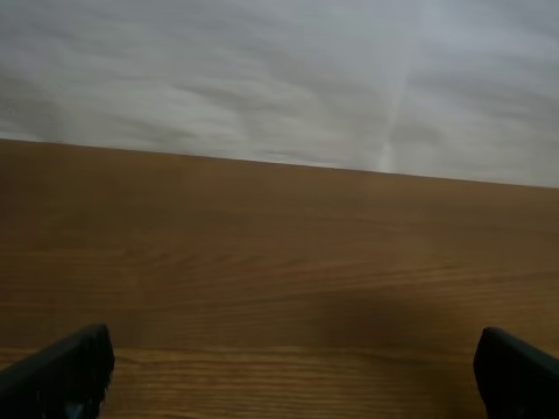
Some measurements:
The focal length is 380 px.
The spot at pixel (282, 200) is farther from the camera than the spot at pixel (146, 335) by 9 inches.
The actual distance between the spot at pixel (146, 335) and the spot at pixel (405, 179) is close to 20 inches.
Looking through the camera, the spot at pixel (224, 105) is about 24 inches away.
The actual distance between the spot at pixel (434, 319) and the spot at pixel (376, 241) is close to 5 inches.
